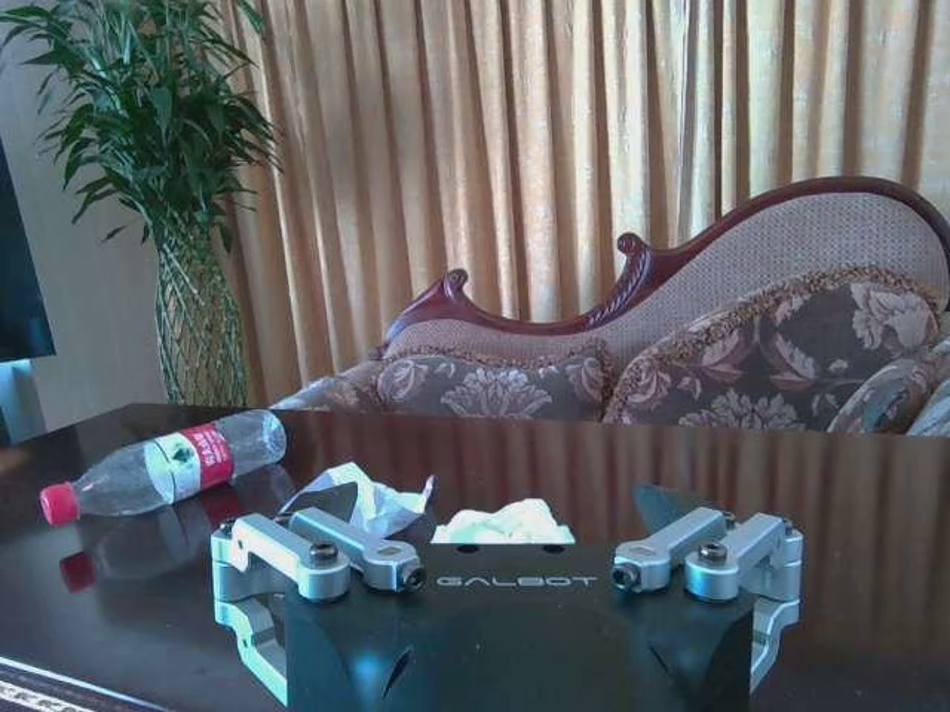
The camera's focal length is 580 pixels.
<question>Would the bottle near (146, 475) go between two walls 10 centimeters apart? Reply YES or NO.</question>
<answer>YES</answer>
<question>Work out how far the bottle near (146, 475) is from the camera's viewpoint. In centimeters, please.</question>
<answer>51.0 centimeters.</answer>
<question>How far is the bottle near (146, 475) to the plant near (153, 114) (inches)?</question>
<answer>approx 73.0 inches</answer>
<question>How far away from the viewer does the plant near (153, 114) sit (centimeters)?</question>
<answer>I'd say 192.7 centimeters.</answer>
